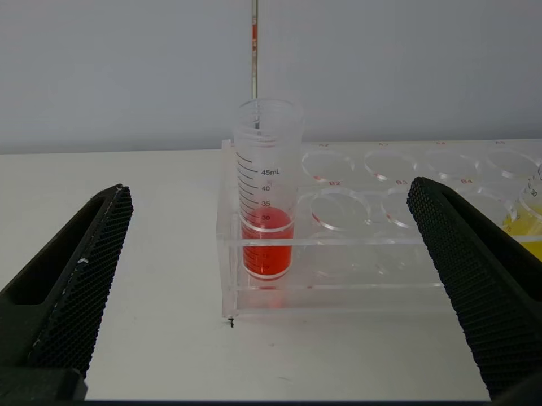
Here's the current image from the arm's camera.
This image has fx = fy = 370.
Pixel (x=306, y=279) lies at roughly 9 in from the camera.
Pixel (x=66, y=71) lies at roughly 12 in from the camera.
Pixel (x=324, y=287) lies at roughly 9 in from the camera.
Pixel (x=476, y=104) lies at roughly 14 in from the camera.
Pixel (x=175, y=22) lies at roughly 11 in from the camera.
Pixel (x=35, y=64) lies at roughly 11 in from the camera.
